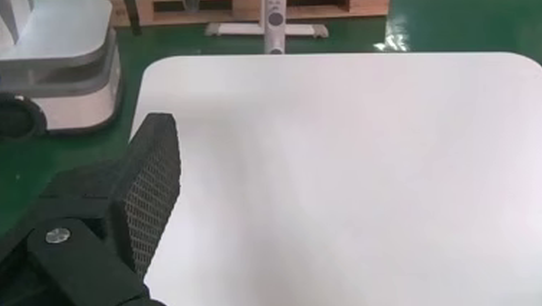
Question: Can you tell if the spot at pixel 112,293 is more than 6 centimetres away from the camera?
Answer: yes

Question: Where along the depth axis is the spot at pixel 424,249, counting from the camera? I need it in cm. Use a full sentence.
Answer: From the viewpoint of this photo, the spot at pixel 424,249 is 61.7 centimetres away.

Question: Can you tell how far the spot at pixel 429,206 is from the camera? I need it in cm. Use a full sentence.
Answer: The camera is separated from the spot at pixel 429,206 by 66.1 centimetres.

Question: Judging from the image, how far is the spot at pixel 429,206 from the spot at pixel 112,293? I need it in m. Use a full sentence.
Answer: The actual distance between the spot at pixel 429,206 and the spot at pixel 112,293 is close to 0.603 metres.

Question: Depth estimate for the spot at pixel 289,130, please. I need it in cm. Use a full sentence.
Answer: Along the camera's viewing axis, the spot at pixel 289,130 is 78.0 centimetres out.

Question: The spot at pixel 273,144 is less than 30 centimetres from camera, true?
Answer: no

